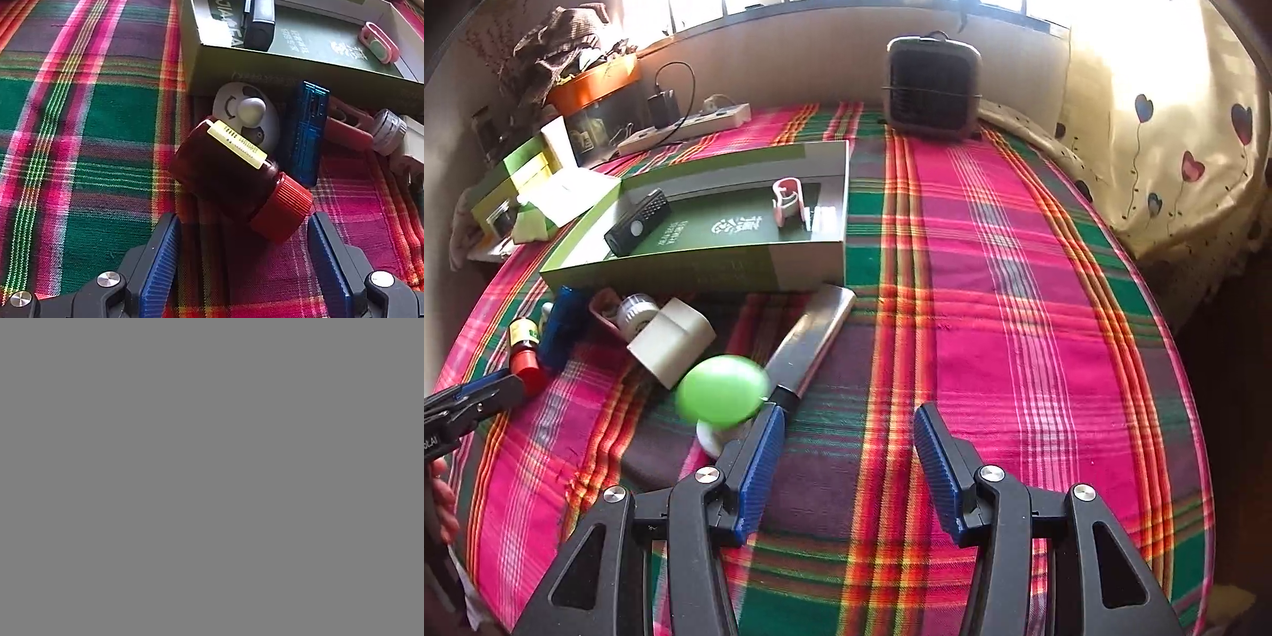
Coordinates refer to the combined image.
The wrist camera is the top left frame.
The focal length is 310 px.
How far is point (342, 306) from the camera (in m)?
0.07
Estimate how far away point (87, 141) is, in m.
0.14
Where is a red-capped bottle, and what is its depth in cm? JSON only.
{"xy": [237, 175], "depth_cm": 11.8}
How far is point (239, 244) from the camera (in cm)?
13.1
